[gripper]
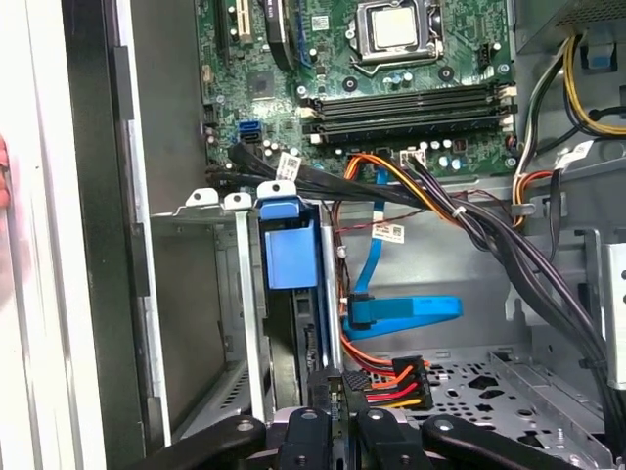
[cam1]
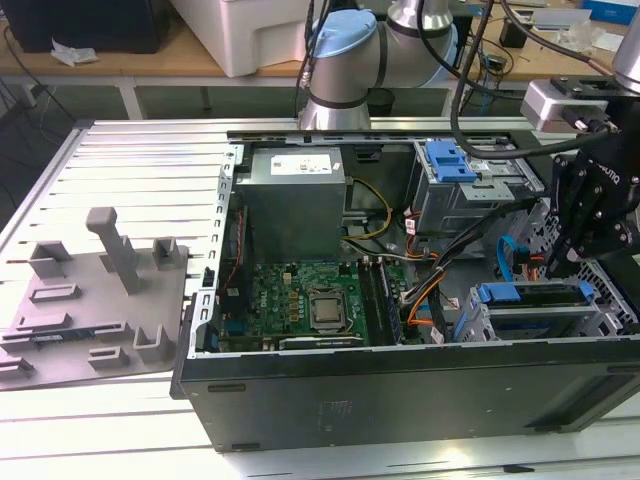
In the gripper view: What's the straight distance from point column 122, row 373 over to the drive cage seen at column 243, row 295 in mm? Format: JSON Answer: {"value_mm": 60}
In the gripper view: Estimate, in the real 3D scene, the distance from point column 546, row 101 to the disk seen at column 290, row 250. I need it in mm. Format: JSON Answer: {"value_mm": 260}
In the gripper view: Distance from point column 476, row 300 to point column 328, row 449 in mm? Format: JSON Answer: {"value_mm": 267}
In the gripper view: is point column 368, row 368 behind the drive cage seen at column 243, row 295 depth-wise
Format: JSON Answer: {"value": true}
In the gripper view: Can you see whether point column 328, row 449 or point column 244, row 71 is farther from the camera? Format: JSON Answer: {"value": "point column 244, row 71"}
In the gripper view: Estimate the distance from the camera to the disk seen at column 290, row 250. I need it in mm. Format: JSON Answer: {"value_mm": 174}
